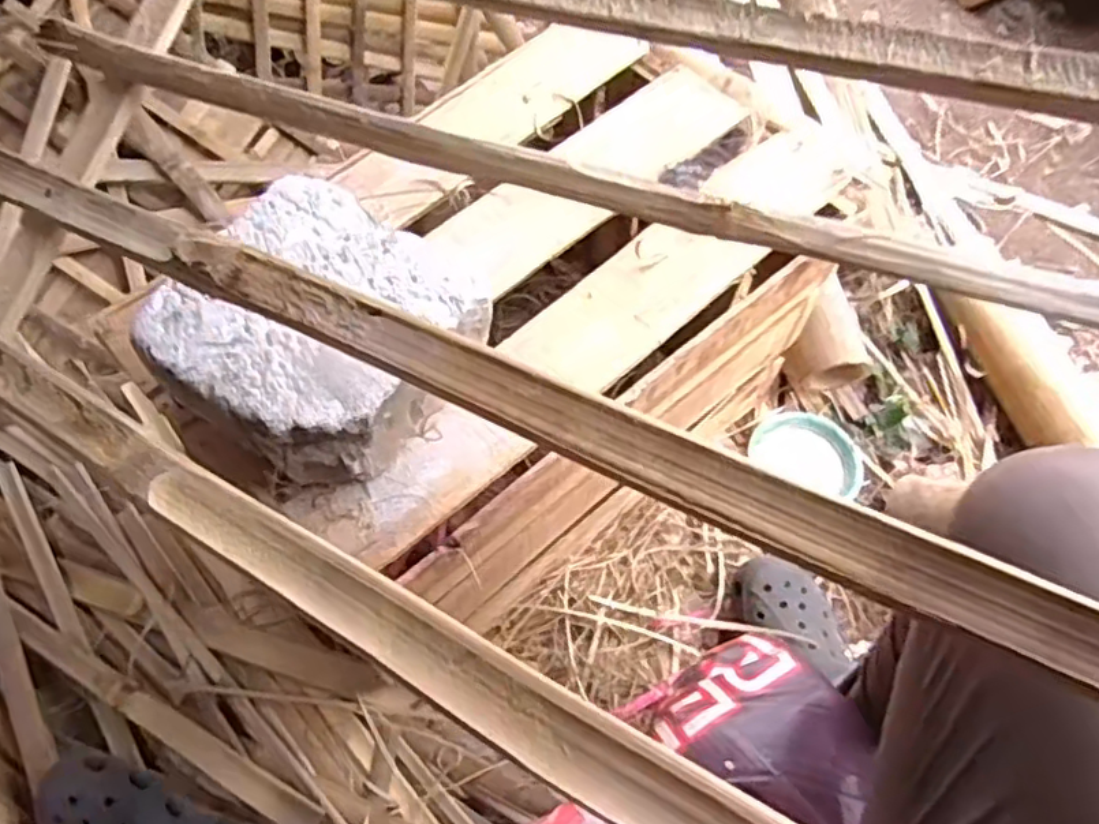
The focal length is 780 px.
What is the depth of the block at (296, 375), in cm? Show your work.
Edge pixels: (154, 289), (392, 464)
Actual span ≈ 22.5 cm
Span in pixels = sqrt((392 - 154)^2 + (464 - 289)^2) = 295 px
Depth = focal length * actual span / span in pixels = 780 * 22.5 / 295 = 59.5 cm
